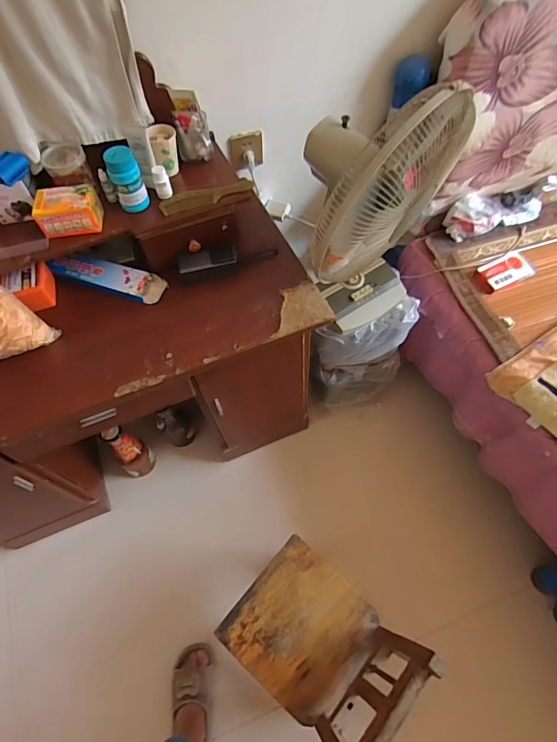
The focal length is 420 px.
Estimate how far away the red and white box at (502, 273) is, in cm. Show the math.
Opposite edges: (483, 282), (527, 261)
Physical size ≈ 14.1 cm
Apparent size = √((527 - 483)² + (282 - 261)²) = 49 px
Distance = focal length × physical size / apparent size = 420 × 14.1 / 49 = 120.9 cm
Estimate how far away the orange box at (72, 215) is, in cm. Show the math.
Opposite edges: (31, 211), (104, 211)
Physical size ≈ 14.6 cm
Apparent size = 104 - 31 = 73 px
Distance = focal length × physical size / apparent size = 420 × 14.6 / 73 = 84.0 cm
